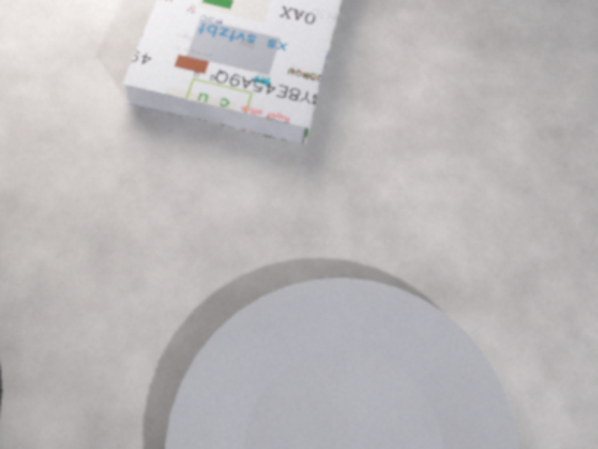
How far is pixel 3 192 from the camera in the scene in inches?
27.66

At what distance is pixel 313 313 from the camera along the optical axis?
0.67 m

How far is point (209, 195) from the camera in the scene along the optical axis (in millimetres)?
717

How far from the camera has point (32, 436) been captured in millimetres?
621

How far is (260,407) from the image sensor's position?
638 mm

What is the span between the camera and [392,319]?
2.190 ft

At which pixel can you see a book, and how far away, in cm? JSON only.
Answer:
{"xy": [243, 24], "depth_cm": 76.4}

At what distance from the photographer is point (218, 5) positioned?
771mm

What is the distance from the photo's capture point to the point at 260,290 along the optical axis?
0.68 m
